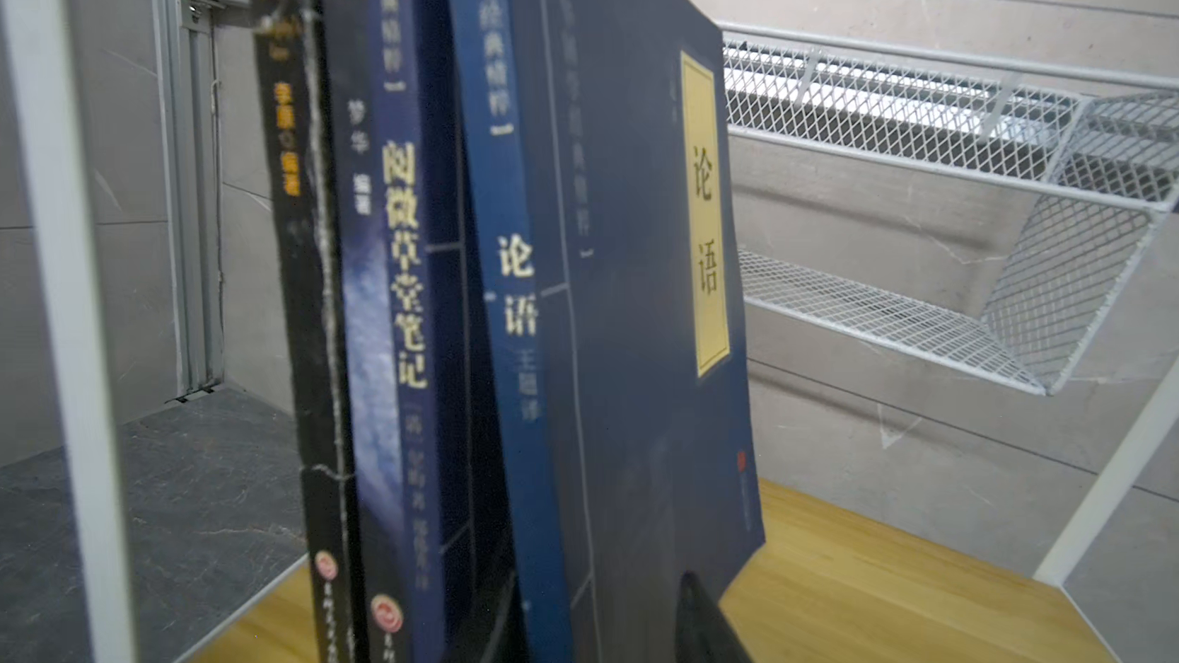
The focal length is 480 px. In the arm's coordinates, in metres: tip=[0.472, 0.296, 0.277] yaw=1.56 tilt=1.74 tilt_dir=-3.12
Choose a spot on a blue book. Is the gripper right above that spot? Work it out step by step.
Blue book: pixel (586, 48)
Where the gripper would land: (590, 594)
Offset right in the image ≈ -0.021 m
Offset up in the image ≈ 0.020 m
Image right, in the arm's axes = (cos(yaw), sin(yaw)) = (cos(1.56), sin(1.56)) = (0.011, 1.000)
Image up, in the arm's axes = (-sin(yaw), cos(yaw)) = (-1.000, 0.011)
Move = offset right * image right + offset up * image up = -0.021 * (0.011, 1.000) + 0.020 * (-1.000, 0.011) = (-0.020, -0.021) m
Goal = tip + move = (0.472, 0.296) + (-0.020, -0.021) = (0.452, 0.275) m
Length of the move = sqrt((-0.020)^2 + (-0.021)^2) = 0.029 m
Lined up (within 0.02 m)? 0.029 >= 0.02, so no
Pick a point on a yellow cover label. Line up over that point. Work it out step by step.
Yellow cover label: pixel (709, 269)
Where the gripper would land: (590, 594)
Offset right in the image ≈ 0.027 m
Offset up in the image ≈ 0.076 m
Image right, in the arm's axes = (cos(yaw), sin(yaw)) = (cos(1.56), sin(1.56)) = (0.011, 1.000)
Image up, in the arm's axes = (-sin(yaw), cos(yaw)) = (-1.000, 0.011)
Move = offset right * image right + offset up * image up = 0.027 * (0.011, 1.000) + 0.076 * (-1.000, 0.011) = (-0.076, 0.028) m
Goal = tip + move = (0.472, 0.296) + (-0.076, 0.028) = (0.396, 0.324) m
Length of the move = sqrt((-0.076)^2 + 0.028^2) = 0.081 m
Lined up to begin with (within 0.02 m)? 0.081 >= 0.02, so no
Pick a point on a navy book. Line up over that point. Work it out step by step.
Navy book: pixel (421, 381)
Where the gripper would land: (590, 594)
Offset right in the image ≈ -0.037 m
Offset up in the image ≈ -0.003 m
Image right, in the arm's axes = (cos(yaw), sin(yaw)) = (cos(1.56), sin(1.56)) = (0.011, 1.000)
Image up, in the arm's axes = (-sin(yaw), cos(yaw)) = (-1.000, 0.011)
Move = offset right * image right + offset up * image up = -0.037 * (0.011, 1.000) + (-0.003) * (-1.000, 0.011) = (0.003, -0.037) m
Goal = tip + move = (0.472, 0.296) + (0.003, -0.037) = (0.475, 0.259) m
Length of the move = sqrt(0.003^2 + (-0.037)^2) = 0.037 m
Lined up to begin with (within 0.02 m)? 0.037 >= 0.02, so no
